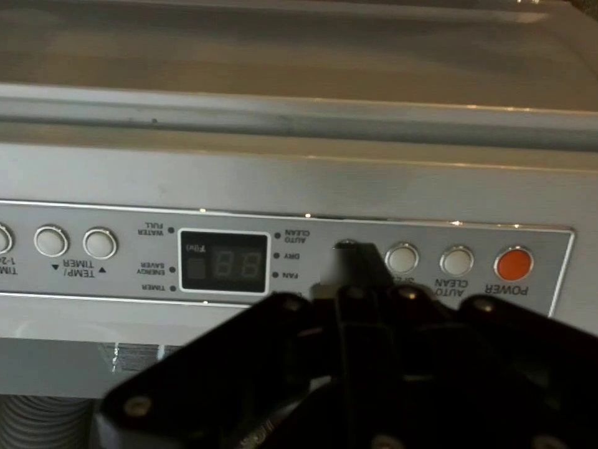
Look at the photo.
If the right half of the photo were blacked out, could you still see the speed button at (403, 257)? No.
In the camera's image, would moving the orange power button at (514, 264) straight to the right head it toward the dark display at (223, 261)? No.
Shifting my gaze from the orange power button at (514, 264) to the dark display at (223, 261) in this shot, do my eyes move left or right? Left.
